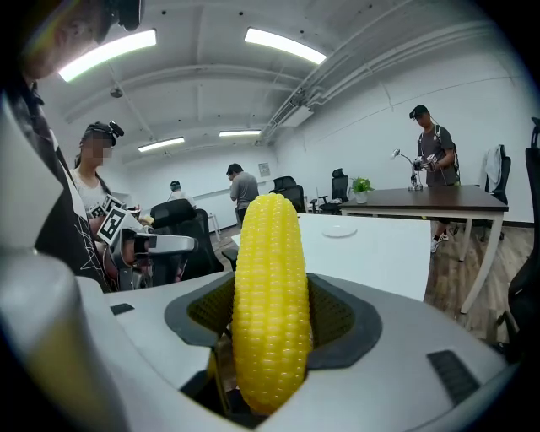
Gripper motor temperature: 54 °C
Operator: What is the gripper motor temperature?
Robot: 54 °C
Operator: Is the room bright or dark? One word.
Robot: Bright
Operator: Does the spot at (310, 172) appear deeper in the image than the spot at (281, 305)?
Robot: yes
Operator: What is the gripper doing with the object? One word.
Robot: Holding
Operator: Who is nearer to the camera, the spot at (216, 205) or the spot at (272, 183)?
Robot: the spot at (216, 205)
Operator: which is deeper the corn cob at (267, 278) or the spot at (290, 132)
Robot: the spot at (290, 132)
Operator: distance camera the spot at (160, 195)
(in cm)
Robot: 357 centimetres
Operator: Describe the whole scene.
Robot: A gripper holds a yellow ear of corn in front of a white table in a bright, white-walled room. Several people stand or sit around the room, some wearing head-mounted gear. There are black office chairs and a dark table with a green plant on it.
